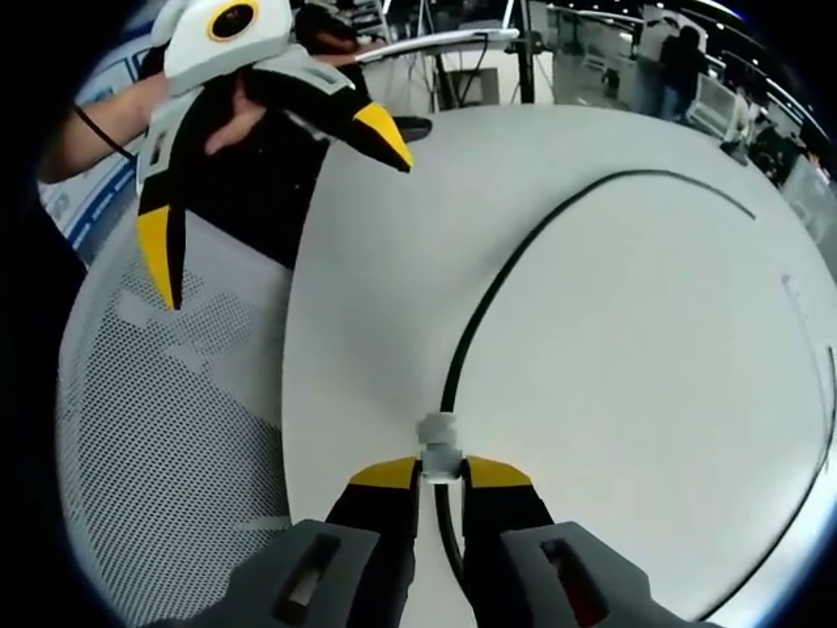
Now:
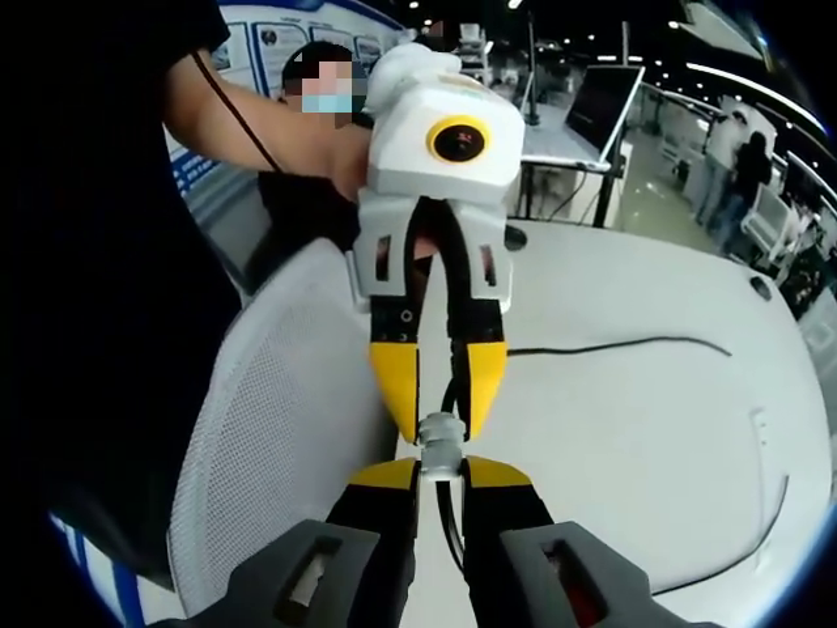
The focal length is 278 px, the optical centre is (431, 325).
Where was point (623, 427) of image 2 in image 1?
[648, 322]
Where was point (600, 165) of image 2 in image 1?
[506, 31]
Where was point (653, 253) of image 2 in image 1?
[600, 119]
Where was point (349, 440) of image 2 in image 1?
[223, 446]
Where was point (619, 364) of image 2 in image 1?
[606, 230]
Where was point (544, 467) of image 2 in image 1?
[533, 430]
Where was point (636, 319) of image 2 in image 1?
[607, 177]
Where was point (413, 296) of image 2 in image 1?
moved
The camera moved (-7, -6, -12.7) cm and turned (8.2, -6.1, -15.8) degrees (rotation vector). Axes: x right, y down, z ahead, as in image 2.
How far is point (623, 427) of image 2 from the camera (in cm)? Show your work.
Same point in image 1: (648, 322)
Lens distortion: too large to triangulate
Depth ≈ 25.4 cm
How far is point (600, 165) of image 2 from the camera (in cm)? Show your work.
Same point in image 1: (506, 31)
Lens distortion: too large to triangulate
Depth ≈ 39.5 cm
